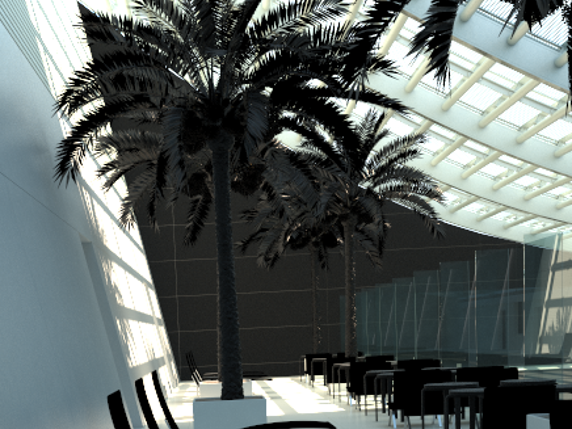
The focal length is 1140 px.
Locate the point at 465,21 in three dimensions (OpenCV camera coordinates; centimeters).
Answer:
(320, -335, 2264)

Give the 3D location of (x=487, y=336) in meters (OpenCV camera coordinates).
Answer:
(3.17, 1.92, 18.44)

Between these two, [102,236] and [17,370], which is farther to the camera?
[102,236]

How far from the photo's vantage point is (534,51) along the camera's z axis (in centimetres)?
2267

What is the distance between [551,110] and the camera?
1017 inches

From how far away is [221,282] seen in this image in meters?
16.1

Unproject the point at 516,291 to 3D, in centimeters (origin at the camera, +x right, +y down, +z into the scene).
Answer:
(350, 120, 1806)

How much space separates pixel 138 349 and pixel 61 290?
1032 cm

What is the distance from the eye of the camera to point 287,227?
30.2m

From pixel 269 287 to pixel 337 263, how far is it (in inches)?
98.9

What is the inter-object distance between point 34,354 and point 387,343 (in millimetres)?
20171

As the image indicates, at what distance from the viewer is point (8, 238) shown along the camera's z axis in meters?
10.8

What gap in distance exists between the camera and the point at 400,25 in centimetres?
2456

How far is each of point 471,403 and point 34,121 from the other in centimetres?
713

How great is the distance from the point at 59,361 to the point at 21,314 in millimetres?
1629

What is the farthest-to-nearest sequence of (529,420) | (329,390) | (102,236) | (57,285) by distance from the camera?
(329,390), (102,236), (57,285), (529,420)

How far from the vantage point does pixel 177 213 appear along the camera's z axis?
134 feet

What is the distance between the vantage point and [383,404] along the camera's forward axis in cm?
2067

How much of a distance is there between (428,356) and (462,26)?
6.32 metres

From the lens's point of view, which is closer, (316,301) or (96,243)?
(96,243)

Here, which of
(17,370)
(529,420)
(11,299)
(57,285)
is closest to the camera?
(17,370)

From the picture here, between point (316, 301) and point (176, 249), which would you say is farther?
point (176, 249)

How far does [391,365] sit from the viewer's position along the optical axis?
80.0ft
